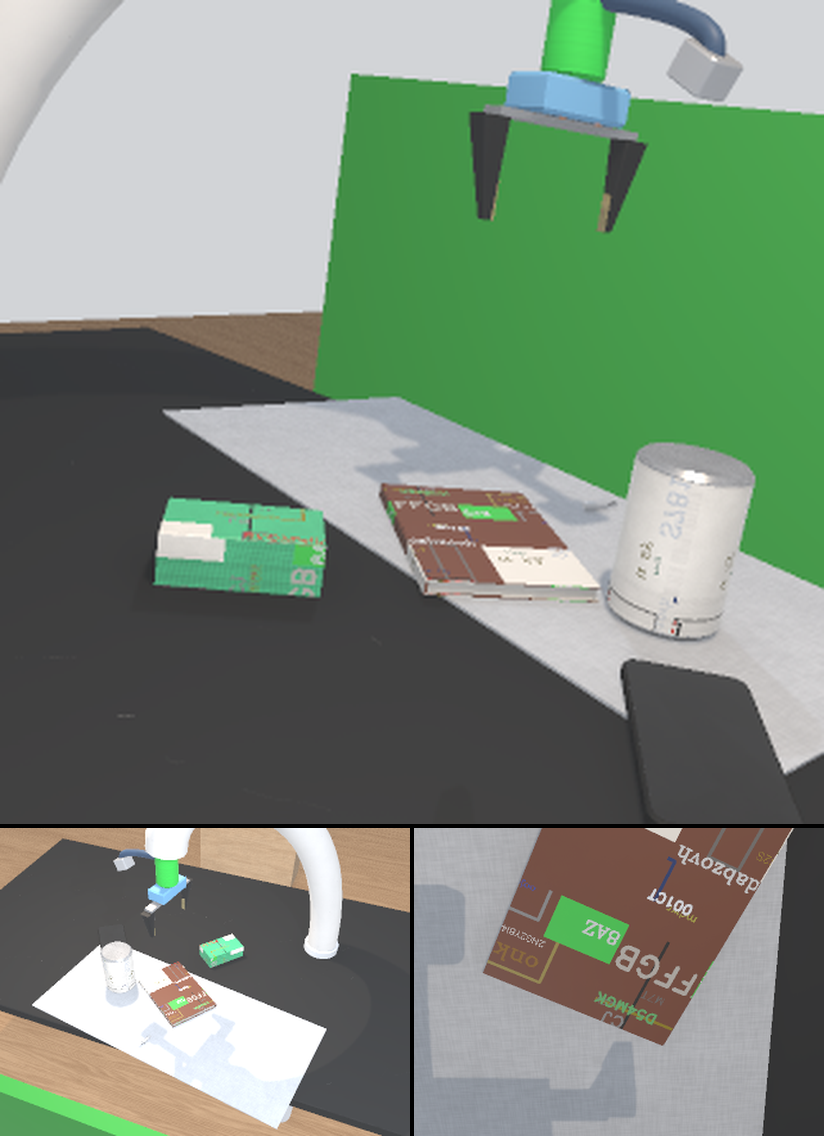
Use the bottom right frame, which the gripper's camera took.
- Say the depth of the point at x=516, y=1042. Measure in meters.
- Estimated at 0.384 m.
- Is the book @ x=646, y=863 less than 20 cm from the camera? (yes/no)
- No
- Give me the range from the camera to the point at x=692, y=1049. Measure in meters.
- Approximately 0.388 m.
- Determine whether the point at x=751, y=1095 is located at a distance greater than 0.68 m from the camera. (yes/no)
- No
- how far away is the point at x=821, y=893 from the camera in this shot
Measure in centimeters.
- Looks like 34.4 cm.
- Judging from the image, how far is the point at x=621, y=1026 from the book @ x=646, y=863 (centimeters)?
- Straight line: 10.4 cm.
